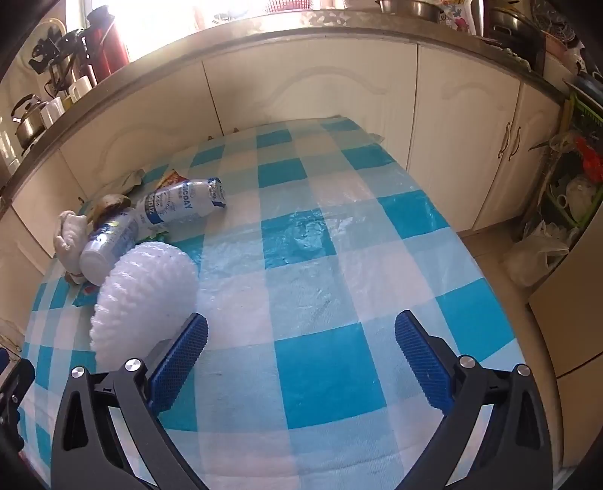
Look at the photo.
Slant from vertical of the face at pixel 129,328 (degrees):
17°
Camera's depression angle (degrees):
47°
